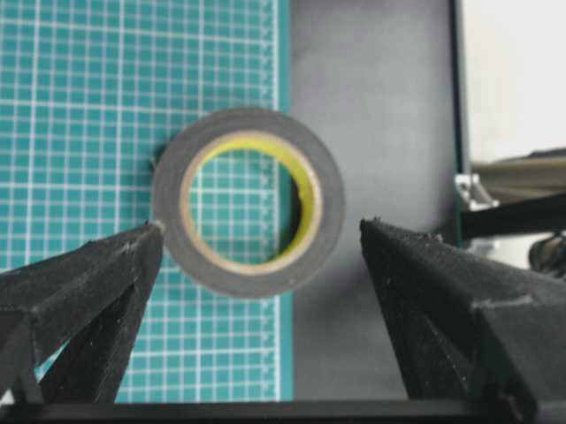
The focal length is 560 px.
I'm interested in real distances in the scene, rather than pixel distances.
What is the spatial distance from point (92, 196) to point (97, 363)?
0.23 metres

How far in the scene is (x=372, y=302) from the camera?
369 millimetres

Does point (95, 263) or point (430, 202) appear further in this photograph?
point (430, 202)

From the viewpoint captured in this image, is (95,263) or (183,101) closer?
(95,263)

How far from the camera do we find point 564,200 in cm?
29.9

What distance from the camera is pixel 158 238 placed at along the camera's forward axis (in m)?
0.16

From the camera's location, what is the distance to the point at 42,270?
10.3 centimetres

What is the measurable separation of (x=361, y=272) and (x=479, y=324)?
0.947 feet

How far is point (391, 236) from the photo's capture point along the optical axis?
0.443 feet

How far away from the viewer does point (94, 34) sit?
349 millimetres

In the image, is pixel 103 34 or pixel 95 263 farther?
pixel 103 34

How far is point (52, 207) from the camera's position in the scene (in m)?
0.33

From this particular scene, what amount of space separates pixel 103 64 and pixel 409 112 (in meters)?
0.20

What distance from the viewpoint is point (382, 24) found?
39.4cm

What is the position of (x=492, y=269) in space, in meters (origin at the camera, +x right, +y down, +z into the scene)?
(0.040, 0.011, 0.101)

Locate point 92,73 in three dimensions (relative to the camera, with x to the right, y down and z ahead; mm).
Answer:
(-111, -83, 346)

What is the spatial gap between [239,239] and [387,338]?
118 millimetres

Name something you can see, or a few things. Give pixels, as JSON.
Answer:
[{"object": "black spongy foam tape ring", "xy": [246, 201]}]
